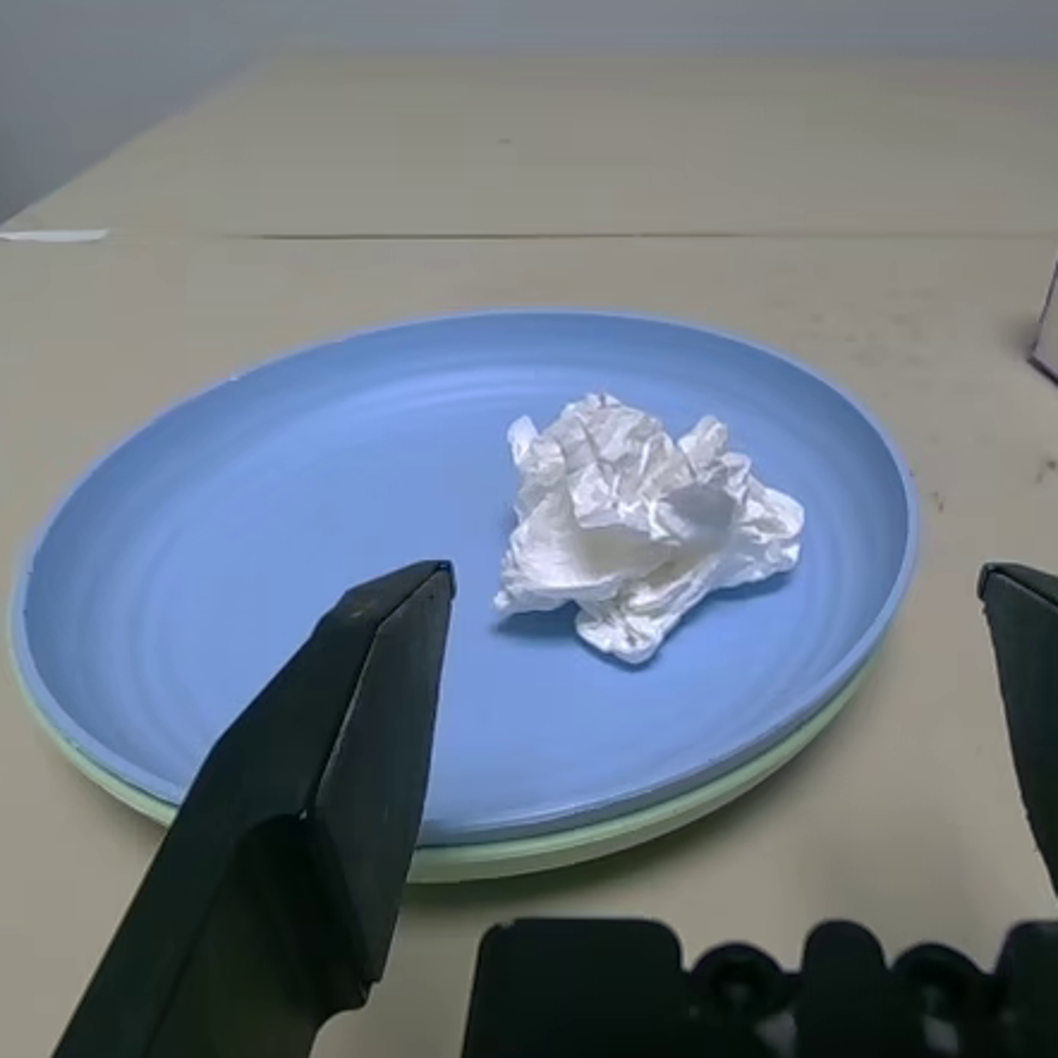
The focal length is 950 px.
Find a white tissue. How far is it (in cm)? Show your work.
Pixel: (642, 523)
Edge pixels: (514, 507), (793, 565)
Size in pixels = √((793 − 514)² + (565 − 507)²) = 285 px
Real size ≈ 5.9 cm
Distance from the camera = focal length × real size ÷ size in pixels = 950 × 5.9 ÷ 285 = 19.7 cm
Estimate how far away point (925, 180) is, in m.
0.56
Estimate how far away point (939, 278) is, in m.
0.42
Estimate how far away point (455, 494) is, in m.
0.25
